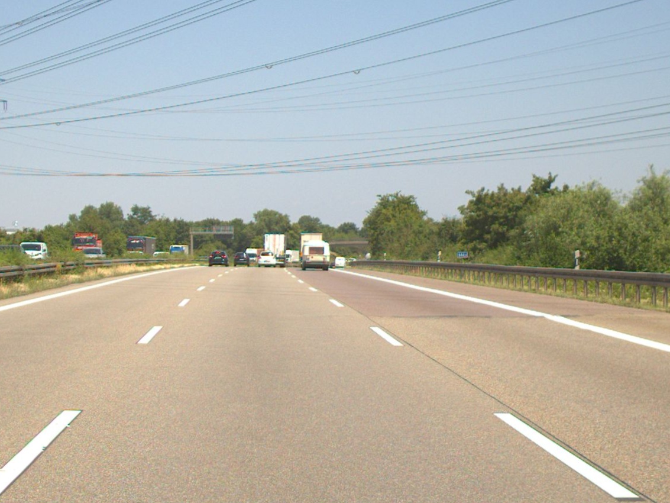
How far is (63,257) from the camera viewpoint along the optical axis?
3052 inches

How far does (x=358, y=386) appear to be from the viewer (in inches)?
824

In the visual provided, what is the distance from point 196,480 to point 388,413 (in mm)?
5130

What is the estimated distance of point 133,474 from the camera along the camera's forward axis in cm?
1305

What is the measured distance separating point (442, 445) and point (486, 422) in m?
1.85

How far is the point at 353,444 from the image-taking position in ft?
49.8

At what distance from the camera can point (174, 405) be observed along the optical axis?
726 inches

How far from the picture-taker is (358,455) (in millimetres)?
14348

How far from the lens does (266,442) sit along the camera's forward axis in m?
15.4

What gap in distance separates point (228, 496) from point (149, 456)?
2149mm

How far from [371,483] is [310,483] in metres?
0.45

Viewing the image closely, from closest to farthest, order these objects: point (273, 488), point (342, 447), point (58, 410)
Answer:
point (273, 488) < point (342, 447) < point (58, 410)

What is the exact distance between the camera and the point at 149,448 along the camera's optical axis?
14615mm

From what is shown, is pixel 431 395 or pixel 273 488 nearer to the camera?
pixel 273 488

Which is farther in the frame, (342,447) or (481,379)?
(481,379)

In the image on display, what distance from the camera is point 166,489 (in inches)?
482

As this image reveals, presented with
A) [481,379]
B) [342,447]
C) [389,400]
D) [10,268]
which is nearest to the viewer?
[342,447]

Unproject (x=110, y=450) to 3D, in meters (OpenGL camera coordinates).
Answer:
(-1.61, -1.42, -14.46)

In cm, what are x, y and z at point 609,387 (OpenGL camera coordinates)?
(282, -139, -2096)

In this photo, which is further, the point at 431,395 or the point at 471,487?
the point at 431,395

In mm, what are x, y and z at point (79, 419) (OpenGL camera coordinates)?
(-2123, -1386, -16789)

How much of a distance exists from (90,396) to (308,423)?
10.7 feet

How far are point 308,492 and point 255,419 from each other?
4.88 metres
